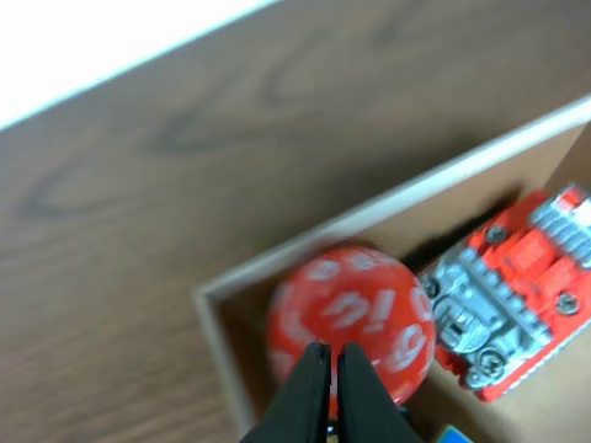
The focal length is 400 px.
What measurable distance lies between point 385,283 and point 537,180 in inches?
4.84

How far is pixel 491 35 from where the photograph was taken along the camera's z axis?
0.989ft

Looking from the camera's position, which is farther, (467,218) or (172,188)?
(172,188)

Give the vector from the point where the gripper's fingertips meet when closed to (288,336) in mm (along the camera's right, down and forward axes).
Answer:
(-9, 6, 43)

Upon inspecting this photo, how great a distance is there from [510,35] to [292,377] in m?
0.329

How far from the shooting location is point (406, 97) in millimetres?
293

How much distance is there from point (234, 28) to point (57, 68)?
150 mm

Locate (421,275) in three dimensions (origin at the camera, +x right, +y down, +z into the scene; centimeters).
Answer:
(6.0, 2.6, 18.7)

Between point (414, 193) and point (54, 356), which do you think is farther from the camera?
point (54, 356)

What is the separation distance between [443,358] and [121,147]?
0.932 feet

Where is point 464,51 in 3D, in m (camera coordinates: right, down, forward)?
(0.132, -0.133, 0.300)

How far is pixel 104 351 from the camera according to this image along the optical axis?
0.854 ft

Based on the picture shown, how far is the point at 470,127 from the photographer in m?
0.271

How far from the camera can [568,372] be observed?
197 mm

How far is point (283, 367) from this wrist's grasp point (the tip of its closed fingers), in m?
0.048

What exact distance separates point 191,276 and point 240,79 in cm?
16.8

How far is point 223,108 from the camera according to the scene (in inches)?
12.78

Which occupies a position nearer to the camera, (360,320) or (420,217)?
(360,320)

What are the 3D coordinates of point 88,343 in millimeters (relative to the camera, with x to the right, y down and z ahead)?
(-132, 78, 265)

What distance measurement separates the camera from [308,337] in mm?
133

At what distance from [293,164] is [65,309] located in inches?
7.19

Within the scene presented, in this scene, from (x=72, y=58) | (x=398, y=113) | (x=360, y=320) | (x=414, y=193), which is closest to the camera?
(x=360, y=320)

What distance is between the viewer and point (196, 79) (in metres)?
0.344

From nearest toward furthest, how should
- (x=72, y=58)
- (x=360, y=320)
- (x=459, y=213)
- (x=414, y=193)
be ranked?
1. (x=360, y=320)
2. (x=414, y=193)
3. (x=459, y=213)
4. (x=72, y=58)

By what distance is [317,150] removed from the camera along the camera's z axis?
29.0 centimetres

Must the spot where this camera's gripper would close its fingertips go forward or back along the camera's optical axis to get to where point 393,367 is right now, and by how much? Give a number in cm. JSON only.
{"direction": "forward", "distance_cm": 3.1}

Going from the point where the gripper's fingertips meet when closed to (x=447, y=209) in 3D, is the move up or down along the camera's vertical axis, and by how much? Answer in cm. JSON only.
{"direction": "up", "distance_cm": 3.9}
